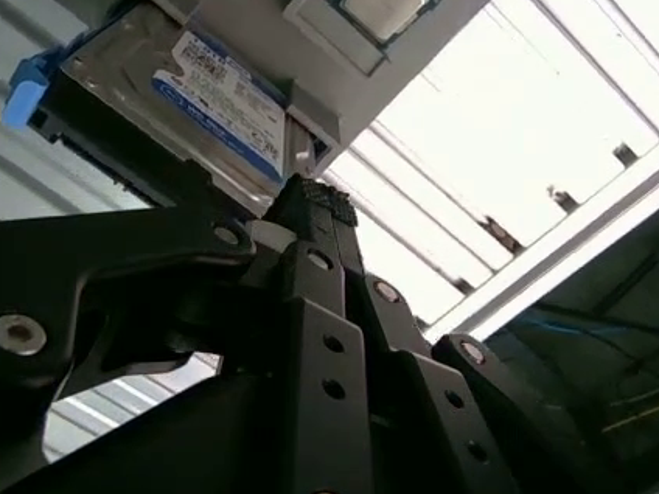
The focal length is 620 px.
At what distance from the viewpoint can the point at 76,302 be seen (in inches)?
3.10

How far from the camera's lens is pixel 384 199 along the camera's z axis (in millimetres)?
372

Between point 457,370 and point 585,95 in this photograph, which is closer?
point 457,370

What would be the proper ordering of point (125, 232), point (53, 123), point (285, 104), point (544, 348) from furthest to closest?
1. point (544, 348)
2. point (285, 104)
3. point (53, 123)
4. point (125, 232)

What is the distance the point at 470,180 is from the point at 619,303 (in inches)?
45.48

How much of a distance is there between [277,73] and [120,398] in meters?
0.27

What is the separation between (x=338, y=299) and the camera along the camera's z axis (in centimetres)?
11.3

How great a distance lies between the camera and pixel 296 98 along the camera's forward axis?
0.31 m

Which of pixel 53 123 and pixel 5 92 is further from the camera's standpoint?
pixel 5 92

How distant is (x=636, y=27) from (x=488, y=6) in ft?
0.25

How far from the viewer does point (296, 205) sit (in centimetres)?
15.2

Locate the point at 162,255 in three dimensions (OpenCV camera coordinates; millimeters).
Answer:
(-27, 1, 97)

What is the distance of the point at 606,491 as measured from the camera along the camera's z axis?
96 millimetres

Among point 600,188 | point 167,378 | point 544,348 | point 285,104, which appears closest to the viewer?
point 285,104

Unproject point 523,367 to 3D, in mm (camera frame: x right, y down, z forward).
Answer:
(454, 285, 1499)

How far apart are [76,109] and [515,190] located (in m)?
0.27

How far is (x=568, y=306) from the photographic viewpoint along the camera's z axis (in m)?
1.37

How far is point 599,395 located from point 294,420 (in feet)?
5.40

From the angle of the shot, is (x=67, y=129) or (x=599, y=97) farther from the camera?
(x=599, y=97)

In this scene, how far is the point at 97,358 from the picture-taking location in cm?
9.6

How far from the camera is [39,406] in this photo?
6.8 centimetres

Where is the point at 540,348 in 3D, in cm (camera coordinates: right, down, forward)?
(48.1, 23.4, 146.2)

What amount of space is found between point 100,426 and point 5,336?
43.9 centimetres
